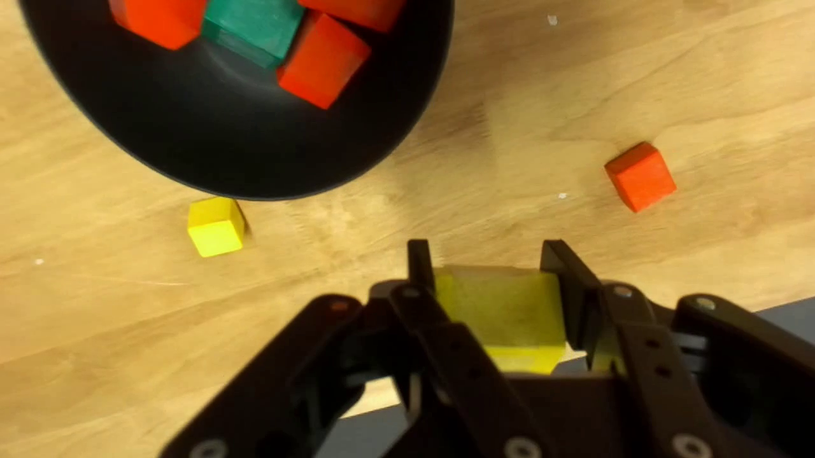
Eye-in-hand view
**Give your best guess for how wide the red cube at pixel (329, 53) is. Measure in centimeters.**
3.0 centimeters

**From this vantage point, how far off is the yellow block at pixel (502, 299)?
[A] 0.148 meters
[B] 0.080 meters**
A

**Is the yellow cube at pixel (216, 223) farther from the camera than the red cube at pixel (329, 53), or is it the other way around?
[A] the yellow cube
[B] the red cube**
A

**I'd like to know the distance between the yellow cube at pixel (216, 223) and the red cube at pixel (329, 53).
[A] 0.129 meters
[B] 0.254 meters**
A

